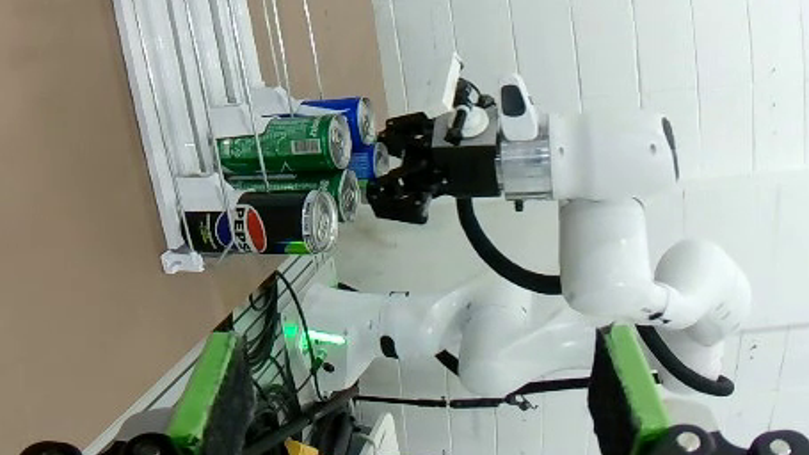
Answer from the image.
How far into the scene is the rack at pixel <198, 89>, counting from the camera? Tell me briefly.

About 62.0 cm from the camera.

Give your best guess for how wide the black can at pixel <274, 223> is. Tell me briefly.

About 5.2 cm.

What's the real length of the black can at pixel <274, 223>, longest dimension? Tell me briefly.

Estimated 13.8 cm.

